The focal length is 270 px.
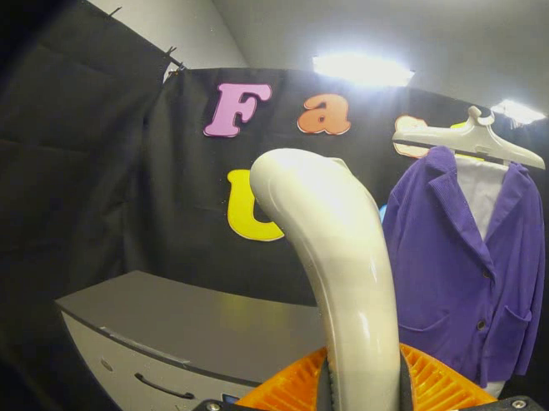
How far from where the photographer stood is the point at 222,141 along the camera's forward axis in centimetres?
112.6

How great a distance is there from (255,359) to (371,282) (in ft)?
1.11

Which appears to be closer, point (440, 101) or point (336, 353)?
point (336, 353)

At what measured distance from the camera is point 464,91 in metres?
2.25

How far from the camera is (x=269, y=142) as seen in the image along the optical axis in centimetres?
111.4

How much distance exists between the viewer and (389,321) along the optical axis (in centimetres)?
10.2

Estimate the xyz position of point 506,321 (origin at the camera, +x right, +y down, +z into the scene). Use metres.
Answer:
(0.435, 0.264, 0.342)

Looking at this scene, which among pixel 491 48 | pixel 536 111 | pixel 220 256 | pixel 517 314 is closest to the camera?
pixel 517 314

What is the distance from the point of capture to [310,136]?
110.6 cm

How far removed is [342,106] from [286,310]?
98.9 cm

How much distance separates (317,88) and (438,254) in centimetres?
102.1

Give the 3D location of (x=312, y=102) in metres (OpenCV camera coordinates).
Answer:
(0.138, -0.523, 1.131)

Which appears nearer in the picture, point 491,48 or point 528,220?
point 528,220

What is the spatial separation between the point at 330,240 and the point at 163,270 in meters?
1.10

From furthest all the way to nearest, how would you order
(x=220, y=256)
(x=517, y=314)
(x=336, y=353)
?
(x=220, y=256)
(x=517, y=314)
(x=336, y=353)

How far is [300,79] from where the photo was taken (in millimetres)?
1157

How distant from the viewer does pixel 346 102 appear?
111.6 cm

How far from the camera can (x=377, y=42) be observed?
2.03 meters

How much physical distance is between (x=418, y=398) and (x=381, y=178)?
1.06 meters

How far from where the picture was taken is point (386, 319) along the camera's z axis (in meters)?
0.10

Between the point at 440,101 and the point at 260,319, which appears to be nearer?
the point at 260,319

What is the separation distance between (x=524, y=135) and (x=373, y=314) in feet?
4.81

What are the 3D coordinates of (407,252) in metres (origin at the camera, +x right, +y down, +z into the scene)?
(0.240, 0.099, 0.448)
